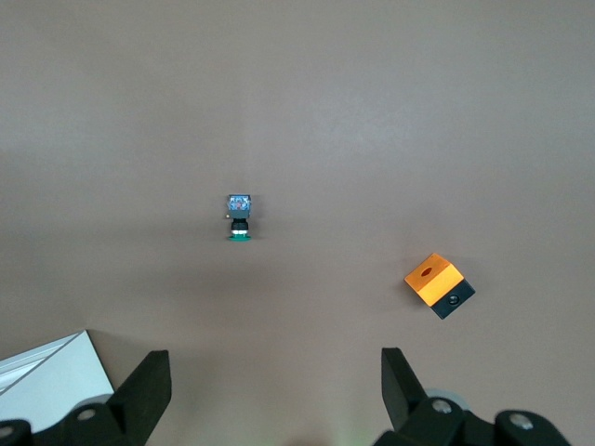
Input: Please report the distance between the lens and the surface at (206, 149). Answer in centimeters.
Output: Approximately 60 centimeters.
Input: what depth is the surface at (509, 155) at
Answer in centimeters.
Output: Approximately 61 centimeters.
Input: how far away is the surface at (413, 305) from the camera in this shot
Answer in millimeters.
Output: Approximately 652 millimeters.
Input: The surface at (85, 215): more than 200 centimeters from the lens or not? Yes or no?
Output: No.
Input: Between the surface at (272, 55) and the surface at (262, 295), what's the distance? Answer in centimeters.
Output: Approximately 41 centimeters.
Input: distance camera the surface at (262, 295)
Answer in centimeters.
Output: Approximately 65 centimeters.
